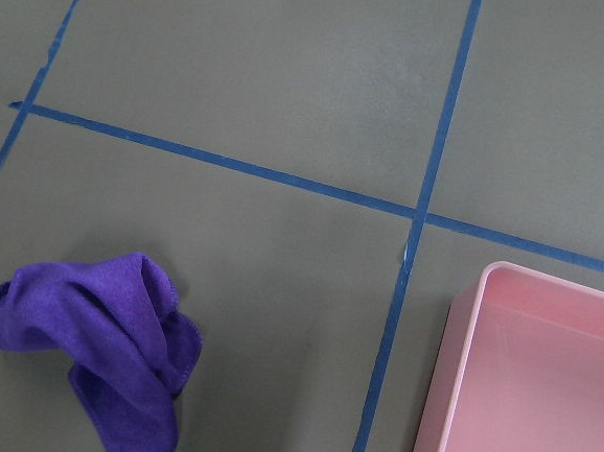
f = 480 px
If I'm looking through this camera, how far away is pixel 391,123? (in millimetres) About 465 mm from the camera.
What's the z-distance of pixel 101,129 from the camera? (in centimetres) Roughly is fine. It's about 47 cm away.
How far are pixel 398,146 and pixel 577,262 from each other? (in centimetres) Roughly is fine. About 19 cm, straight-line.
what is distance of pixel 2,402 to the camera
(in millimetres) About 416 mm.
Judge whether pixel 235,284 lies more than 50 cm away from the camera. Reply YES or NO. NO
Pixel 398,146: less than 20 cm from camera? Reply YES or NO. NO
